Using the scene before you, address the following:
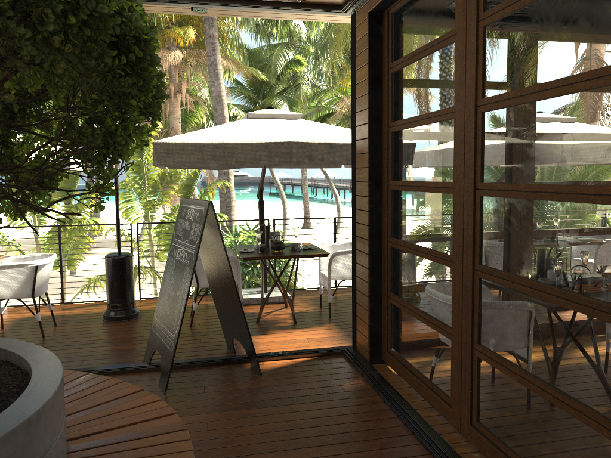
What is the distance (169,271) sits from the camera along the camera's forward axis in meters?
4.40

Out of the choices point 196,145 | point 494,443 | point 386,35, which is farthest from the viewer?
point 196,145

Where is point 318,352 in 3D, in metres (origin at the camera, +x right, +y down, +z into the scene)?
(0.11, 1.17, 4.62)

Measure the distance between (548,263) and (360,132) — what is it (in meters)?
2.33

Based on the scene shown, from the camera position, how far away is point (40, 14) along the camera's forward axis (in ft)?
3.48

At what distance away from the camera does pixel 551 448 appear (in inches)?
93.8

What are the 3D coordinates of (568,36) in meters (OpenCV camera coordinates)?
(1.09, -0.76, 2.20)

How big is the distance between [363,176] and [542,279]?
2146mm

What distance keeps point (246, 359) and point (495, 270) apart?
2.44 metres

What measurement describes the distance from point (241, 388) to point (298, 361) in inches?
27.4

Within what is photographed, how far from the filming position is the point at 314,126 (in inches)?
211

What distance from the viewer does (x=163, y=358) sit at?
4030 mm

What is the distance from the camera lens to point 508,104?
260 cm

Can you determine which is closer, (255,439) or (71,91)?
(71,91)

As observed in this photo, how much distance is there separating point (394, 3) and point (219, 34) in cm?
1810

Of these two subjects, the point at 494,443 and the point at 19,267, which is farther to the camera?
the point at 19,267

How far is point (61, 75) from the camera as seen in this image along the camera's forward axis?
177cm

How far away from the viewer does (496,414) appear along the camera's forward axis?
281 centimetres

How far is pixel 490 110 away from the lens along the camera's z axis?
2.76 m

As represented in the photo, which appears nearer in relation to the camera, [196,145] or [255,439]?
[255,439]

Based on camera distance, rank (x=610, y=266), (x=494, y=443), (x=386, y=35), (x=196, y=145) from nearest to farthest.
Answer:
1. (x=610, y=266)
2. (x=494, y=443)
3. (x=386, y=35)
4. (x=196, y=145)

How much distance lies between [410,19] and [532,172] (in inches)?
69.7

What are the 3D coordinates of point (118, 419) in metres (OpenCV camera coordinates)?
(-0.82, 0.88, 2.31)
